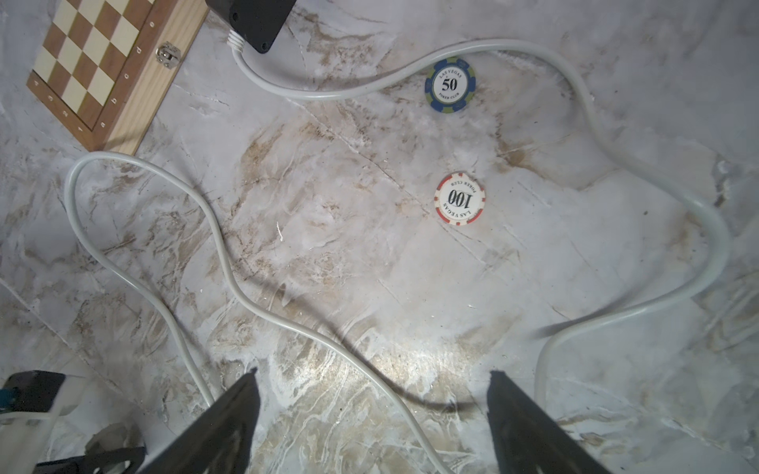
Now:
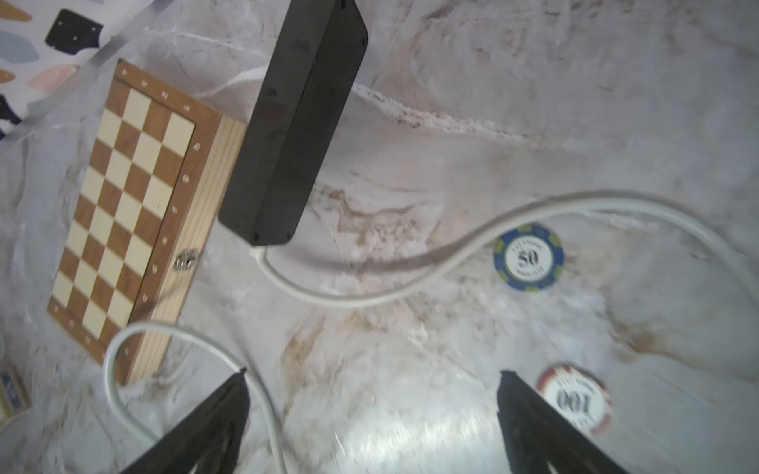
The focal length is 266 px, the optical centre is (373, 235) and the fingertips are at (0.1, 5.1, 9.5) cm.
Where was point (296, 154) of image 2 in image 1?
out of view
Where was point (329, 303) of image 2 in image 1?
[289, 93]
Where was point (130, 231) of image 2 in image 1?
[119, 12]
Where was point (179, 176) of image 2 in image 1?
out of view
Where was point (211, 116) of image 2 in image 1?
out of view
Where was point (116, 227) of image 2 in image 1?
[106, 8]
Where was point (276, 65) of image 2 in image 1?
out of view
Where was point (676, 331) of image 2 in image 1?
[539, 151]
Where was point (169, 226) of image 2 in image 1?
[158, 11]
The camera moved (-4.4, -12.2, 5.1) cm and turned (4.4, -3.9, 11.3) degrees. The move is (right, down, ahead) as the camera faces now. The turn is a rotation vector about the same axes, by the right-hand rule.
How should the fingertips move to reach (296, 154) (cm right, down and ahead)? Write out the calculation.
Match in image 1: out of view, so can't triangulate
Depth by eye ≈ 18.1 cm
Right of the camera ≈ -5.3 cm
Down from the camera ≈ -5.1 cm
From the fingertips = (right, down, depth) − fingertips = (-5.3, -5.1, 18.1) − (0.1, 5.1, 9.5) = (-5.4, -10.2, 8.6) cm
Would the fingertips close on that exact spot? no
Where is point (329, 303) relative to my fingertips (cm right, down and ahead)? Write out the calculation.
Match in image 1: (289, 93)
Lens distortion: small, but non-square pixels can throw off triangulation
Depth by eye ≈ 20.0 cm
Right of the camera ≈ -3.3 cm
Down from the camera ≈ 4.7 cm
From the fingertips = (right, down, depth) − fingertips = (-3.3, 4.7, 20.0) − (0.1, 5.1, 9.5) = (-3.4, -0.4, 10.5) cm
Would the fingertips close on that exact spot? no
